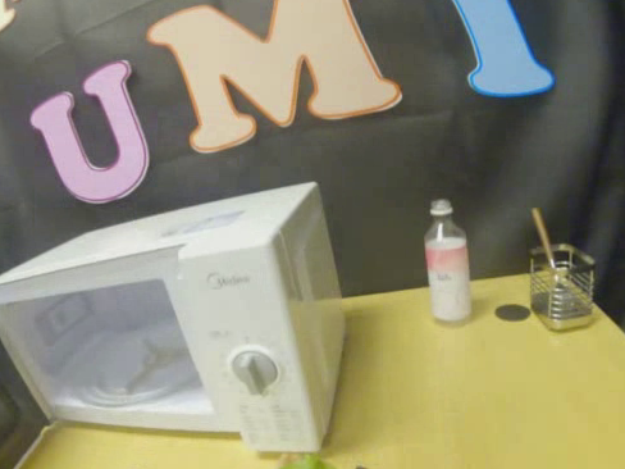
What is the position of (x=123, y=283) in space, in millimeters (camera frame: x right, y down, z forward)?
(-176, 48, 353)

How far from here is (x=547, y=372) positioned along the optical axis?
390mm

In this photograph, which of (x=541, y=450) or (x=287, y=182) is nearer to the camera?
(x=541, y=450)

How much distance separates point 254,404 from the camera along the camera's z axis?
0.34 meters

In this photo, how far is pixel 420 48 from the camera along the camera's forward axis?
57.6cm

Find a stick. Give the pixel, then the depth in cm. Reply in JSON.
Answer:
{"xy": [544, 237], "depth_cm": 53.2}

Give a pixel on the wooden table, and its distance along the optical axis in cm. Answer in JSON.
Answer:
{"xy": [521, 440], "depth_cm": 30.1}

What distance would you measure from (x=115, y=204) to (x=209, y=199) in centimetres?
20.1

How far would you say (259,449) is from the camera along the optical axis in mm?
348

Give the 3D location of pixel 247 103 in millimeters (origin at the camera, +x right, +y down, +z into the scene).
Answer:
(-96, -249, 643)

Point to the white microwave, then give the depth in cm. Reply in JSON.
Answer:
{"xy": [240, 313], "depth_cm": 31.0}

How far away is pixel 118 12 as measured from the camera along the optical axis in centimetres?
62.0

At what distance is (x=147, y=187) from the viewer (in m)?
0.71

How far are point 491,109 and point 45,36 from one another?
0.88 metres

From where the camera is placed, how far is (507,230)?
636 millimetres

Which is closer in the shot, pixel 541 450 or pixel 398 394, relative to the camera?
pixel 541 450

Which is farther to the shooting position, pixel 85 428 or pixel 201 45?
pixel 201 45

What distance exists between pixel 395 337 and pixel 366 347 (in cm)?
4.5

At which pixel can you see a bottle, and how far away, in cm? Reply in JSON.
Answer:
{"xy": [448, 262], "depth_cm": 52.6}

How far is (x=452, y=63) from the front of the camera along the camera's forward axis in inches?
22.66

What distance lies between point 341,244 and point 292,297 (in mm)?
375
